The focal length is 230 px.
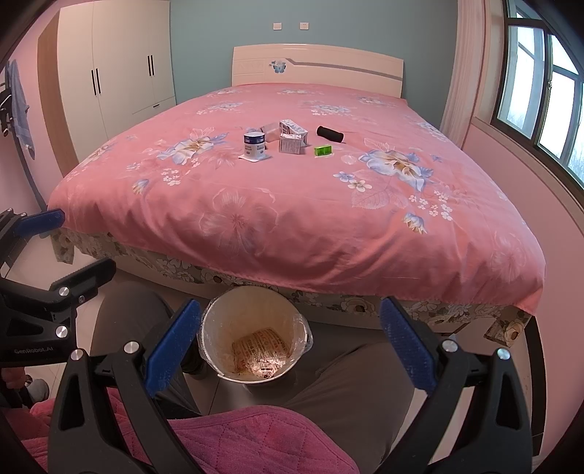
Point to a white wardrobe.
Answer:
(120, 61)

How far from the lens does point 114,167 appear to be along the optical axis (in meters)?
0.538

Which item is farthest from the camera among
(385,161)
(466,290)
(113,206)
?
(385,161)

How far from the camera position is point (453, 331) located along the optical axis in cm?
66.2

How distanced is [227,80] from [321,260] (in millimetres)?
2576

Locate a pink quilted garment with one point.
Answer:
(237, 438)

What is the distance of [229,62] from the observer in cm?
185.8

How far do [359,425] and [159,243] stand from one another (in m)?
0.506

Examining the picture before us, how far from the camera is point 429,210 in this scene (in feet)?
1.317

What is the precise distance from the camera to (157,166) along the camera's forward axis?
51.8 centimetres

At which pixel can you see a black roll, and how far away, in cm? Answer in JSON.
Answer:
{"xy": [329, 134], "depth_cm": 64.1}

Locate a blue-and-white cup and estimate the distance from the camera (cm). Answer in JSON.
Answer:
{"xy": [254, 145], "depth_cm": 49.1}

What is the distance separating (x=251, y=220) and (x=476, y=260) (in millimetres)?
457

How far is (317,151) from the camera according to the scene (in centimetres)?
54.2

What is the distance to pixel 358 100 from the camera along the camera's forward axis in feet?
4.632

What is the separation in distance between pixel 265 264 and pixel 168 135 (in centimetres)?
70.0

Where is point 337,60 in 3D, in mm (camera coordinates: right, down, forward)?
(469, -1768, 1657)

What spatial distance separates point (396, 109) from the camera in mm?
1291

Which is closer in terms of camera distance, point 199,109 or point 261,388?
point 261,388

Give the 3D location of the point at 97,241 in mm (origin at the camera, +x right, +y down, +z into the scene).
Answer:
(-631, 7, 536)

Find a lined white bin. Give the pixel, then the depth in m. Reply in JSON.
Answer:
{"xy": [253, 337], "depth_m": 0.710}

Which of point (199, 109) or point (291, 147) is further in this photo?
point (199, 109)
